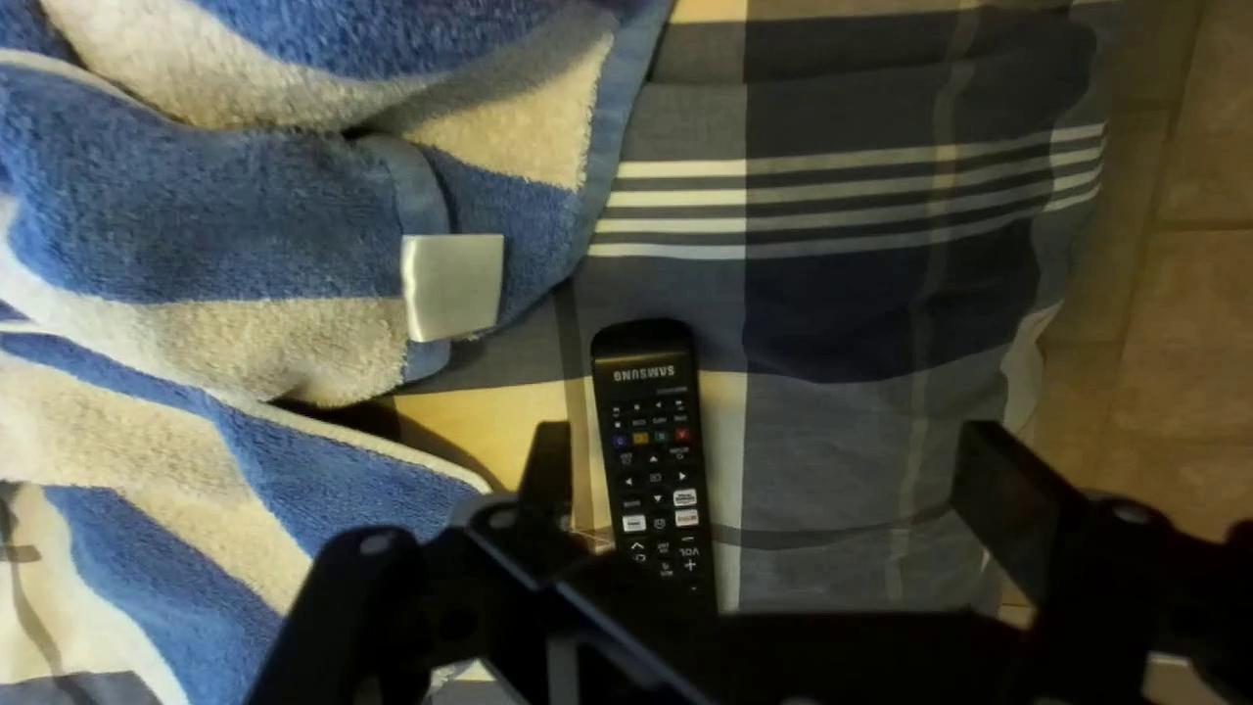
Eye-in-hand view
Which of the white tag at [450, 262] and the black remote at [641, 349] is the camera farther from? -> black remote
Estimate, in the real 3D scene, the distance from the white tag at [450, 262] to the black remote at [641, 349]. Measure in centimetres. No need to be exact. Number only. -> 9
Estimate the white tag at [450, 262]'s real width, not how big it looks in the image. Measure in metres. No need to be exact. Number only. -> 0.03
